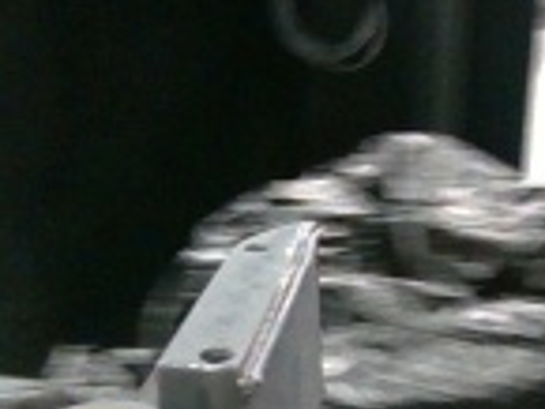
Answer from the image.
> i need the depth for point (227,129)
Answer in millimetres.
1616 millimetres
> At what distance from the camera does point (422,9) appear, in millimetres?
1603 millimetres
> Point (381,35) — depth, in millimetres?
1697 millimetres
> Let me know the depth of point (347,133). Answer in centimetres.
173.9 centimetres
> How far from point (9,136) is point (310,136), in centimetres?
57.3 centimetres
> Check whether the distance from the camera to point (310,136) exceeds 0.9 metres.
Yep
